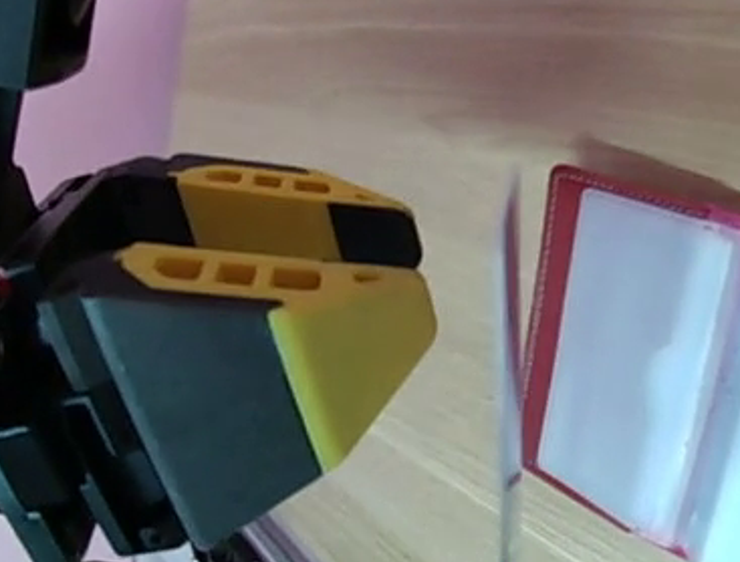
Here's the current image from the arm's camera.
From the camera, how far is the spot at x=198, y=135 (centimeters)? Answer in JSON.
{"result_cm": 57.6}
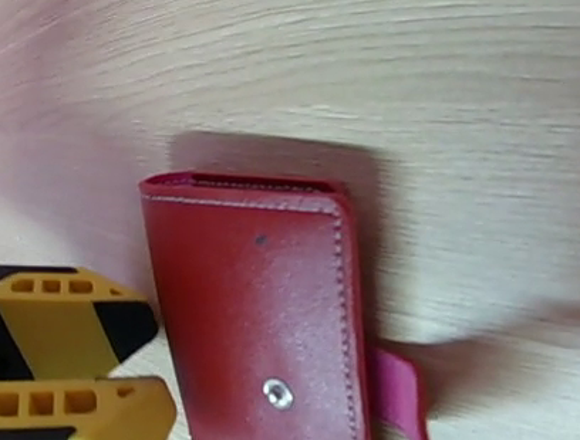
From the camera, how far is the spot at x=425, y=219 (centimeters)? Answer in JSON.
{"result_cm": 12.7}
